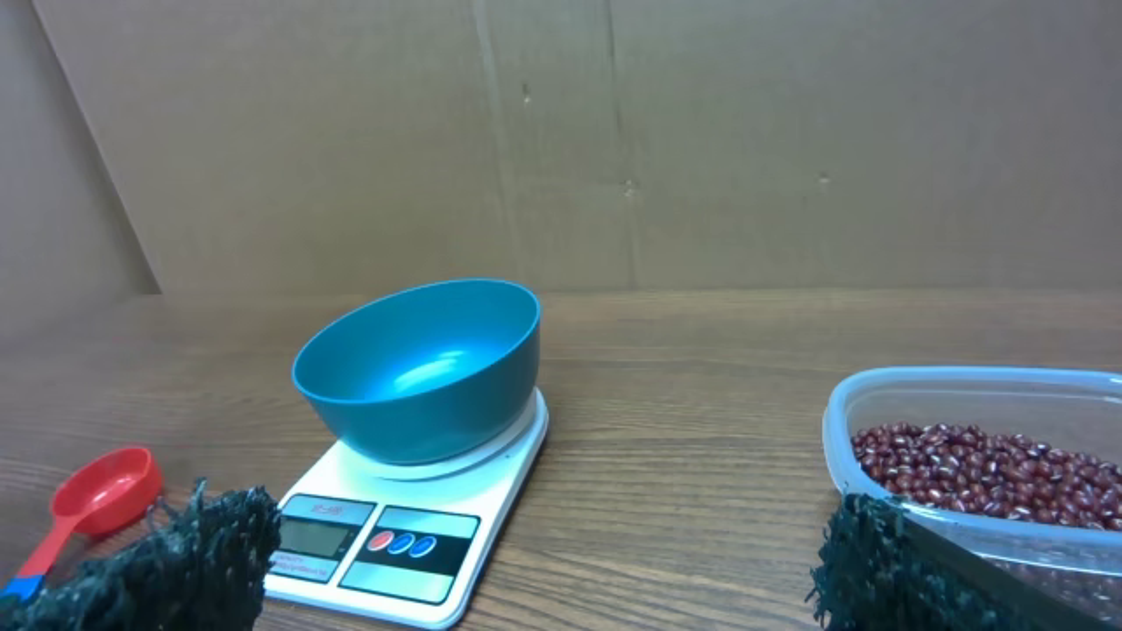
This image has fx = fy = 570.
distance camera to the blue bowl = 45.6 cm
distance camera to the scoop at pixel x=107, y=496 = 42.4 cm
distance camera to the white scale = 33.9 cm
